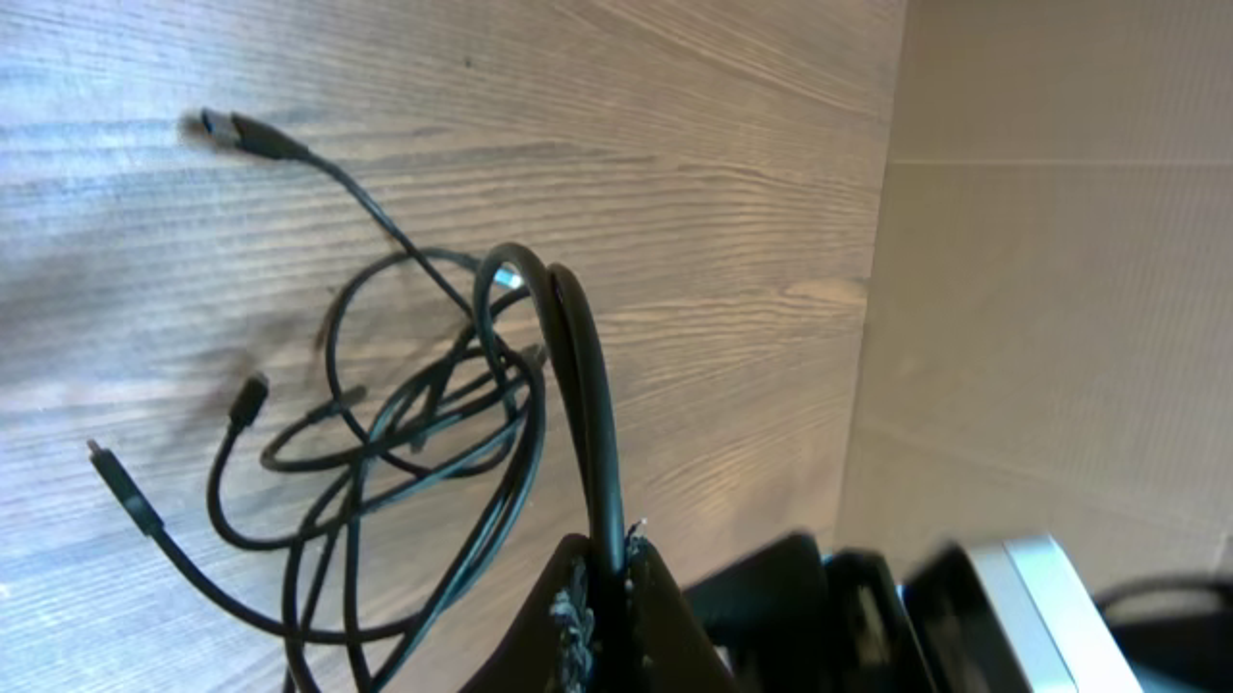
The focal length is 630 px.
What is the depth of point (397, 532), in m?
0.385
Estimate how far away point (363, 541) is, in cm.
36.9
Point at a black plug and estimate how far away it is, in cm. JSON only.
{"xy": [108, 468], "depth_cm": 27.0}
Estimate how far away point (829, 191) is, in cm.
74.2
